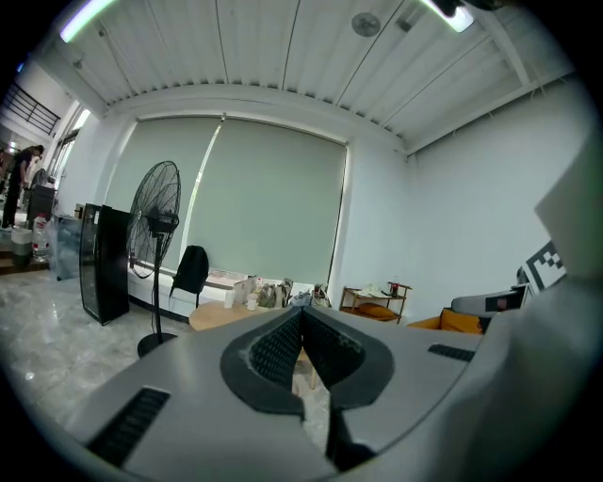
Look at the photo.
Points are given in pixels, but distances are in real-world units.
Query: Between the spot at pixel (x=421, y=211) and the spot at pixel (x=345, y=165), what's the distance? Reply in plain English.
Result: Around 1.23 metres.
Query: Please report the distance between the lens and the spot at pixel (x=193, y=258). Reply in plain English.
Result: That's 1.22 metres.
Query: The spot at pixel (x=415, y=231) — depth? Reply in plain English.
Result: It's 1.65 metres away.
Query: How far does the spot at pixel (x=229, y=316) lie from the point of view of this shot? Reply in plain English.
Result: Approximately 0.88 metres.
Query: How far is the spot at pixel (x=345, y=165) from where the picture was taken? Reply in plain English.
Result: Its depth is about 1.78 metres.
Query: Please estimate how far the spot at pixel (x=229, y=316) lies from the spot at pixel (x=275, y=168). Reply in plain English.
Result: My estimate is 1.58 metres.
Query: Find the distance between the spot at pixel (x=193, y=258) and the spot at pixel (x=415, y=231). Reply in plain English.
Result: I get 2.68 metres.
